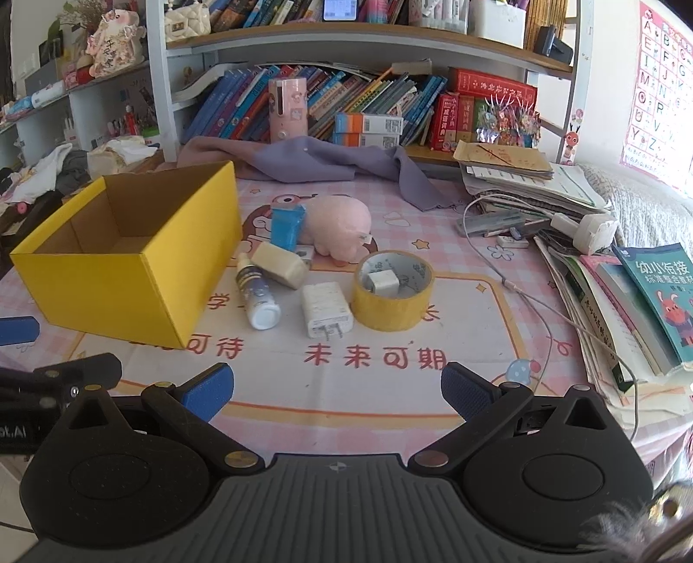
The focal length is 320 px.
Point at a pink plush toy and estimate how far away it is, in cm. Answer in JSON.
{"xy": [338, 221], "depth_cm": 36.9}
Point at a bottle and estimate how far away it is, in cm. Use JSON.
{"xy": [263, 311], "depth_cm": 30.4}
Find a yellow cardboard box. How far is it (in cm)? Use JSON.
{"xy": [131, 260], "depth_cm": 22.3}
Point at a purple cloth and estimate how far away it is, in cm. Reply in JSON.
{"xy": [302, 159], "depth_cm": 57.7}
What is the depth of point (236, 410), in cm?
25.1
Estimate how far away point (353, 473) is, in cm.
5.2
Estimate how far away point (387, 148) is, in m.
0.655
